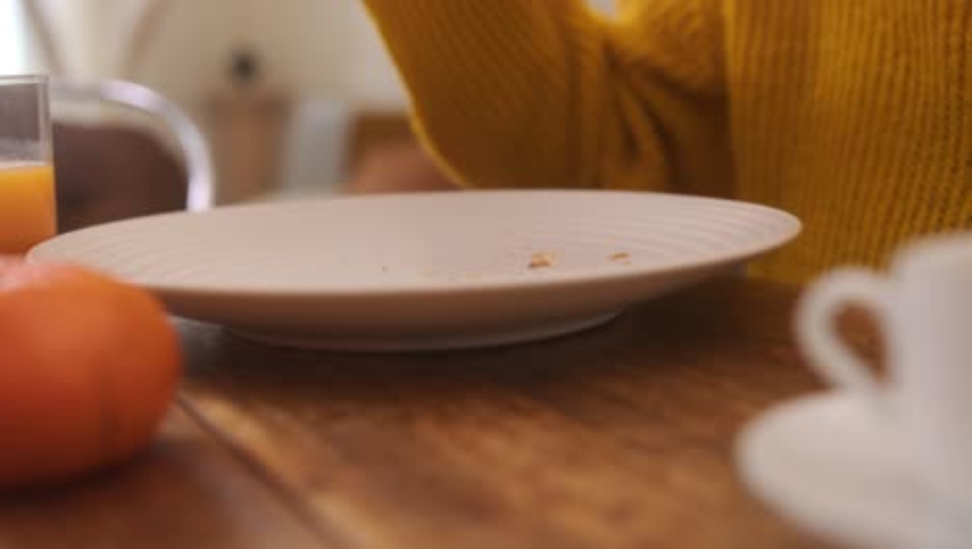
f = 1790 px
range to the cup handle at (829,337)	0.492 m.
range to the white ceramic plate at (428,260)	0.653 m.
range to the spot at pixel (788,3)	0.818 m.
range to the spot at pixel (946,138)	0.771 m.
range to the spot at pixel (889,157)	0.790 m.
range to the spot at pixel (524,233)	0.672 m.
